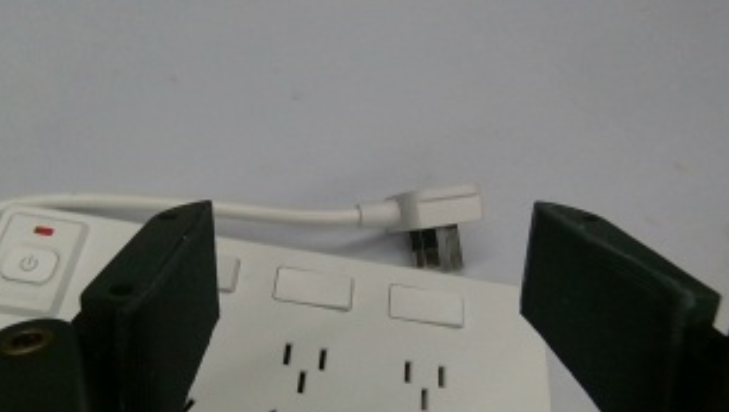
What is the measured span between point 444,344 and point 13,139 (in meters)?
0.212

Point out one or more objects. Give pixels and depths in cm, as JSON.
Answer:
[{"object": "white power strip", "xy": [308, 396], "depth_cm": 17.5}]

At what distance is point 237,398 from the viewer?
0.170m

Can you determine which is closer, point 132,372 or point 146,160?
point 132,372

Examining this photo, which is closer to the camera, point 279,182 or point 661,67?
point 279,182

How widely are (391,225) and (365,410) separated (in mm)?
79

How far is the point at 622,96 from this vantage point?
32.1cm

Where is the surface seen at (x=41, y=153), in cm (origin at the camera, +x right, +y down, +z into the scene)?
(-14.8, -2.4, 23.0)

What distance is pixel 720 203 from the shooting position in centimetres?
29.1

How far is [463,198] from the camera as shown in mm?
219

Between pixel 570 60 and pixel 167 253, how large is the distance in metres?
0.309

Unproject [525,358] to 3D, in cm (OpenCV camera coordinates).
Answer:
(6.1, 5.8, 19.7)

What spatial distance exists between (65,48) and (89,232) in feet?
0.418

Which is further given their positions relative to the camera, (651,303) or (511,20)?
(511,20)

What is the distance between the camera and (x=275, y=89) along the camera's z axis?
27.4cm

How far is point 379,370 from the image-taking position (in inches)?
7.24

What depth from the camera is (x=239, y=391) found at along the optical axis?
0.561 feet

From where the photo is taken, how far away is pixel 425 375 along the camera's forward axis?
186 millimetres
